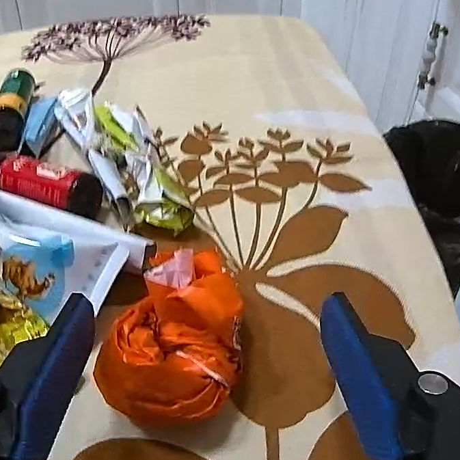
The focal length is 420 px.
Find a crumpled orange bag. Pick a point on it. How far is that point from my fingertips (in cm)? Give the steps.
Where the fingertips would meet: at (213, 310), depth: about 12.9 cm
Crumpled orange bag: at (170, 363), depth: about 10.9 cm
Forward = object depth - fingertip depth = 10.9 - 12.9 = -2.0 cm
Right of the fingertips: about -1.2 cm
Down from the fingertips: about 1.0 cm
Total distance = sqrt(forward^2 + right^2 + down^2) = sqrt((-2.0)^2 + (-1.2)^2 + 1.0^2) = 2.5 cm
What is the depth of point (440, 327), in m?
0.142
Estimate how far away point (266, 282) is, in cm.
16.4
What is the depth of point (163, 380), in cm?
10.8
